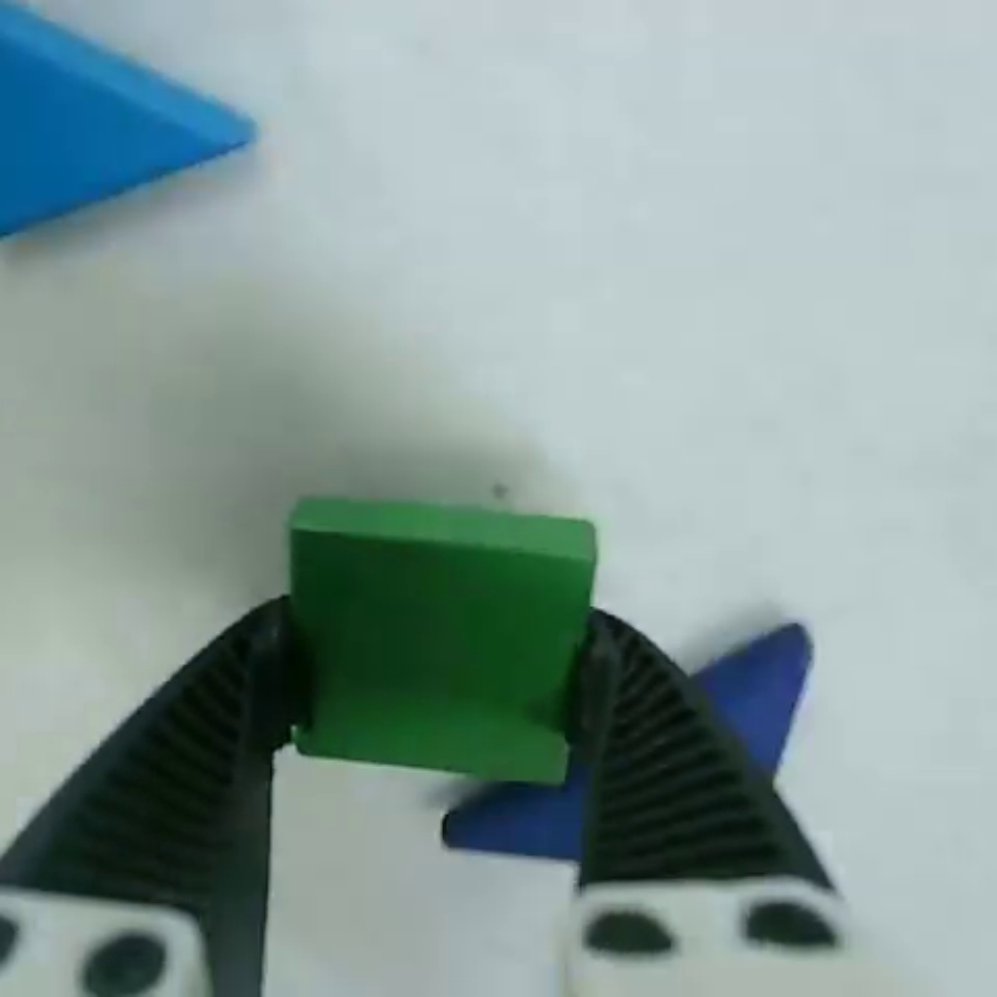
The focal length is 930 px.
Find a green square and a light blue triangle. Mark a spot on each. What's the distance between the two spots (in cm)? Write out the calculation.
Green square: pixel (441, 603), depth ≈ 11.2 cm
Light blue triangle: pixel (23, 106), depth ≈ 9.7 cm
Offset across the image ≈ 6.8 cm
Depth offset = 11.2 − 9.7 = 1.5 cm
Total distance = √(offset across the image² + depth offset²) = √(6.8² + 1.5²) = 7.0 cm
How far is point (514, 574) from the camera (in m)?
0.109
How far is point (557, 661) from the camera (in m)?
0.115
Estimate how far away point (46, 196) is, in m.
0.102
